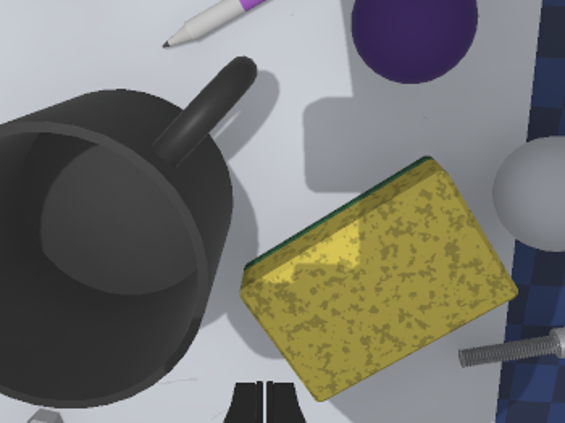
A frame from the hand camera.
How far across, left or right, is the ball at (x=414, y=20) from the jaws?
Right 4.7cm

Tell me which way, left or right, the TCP should go for the mug at (x=75, y=242).
Left

Is the sponge at (x=376, y=280) located at the right of the gripper, in this picture?
Yes

Which way is the ball at (x=556, y=194) from the fingertips, left or right, and how far?
Right 9.9cm

Tell me the sideways offset of the spot at pixel (x=138, y=33) relative to the end effector.
Left 4.9cm

Measure the sideways offset of the bolt at (x=522, y=349) from the jaws.
Right 10.9cm

Moving forward 4.3cm along where it's aimed, does the hand stay short of the ball at (x=556, y=194)?
Yes

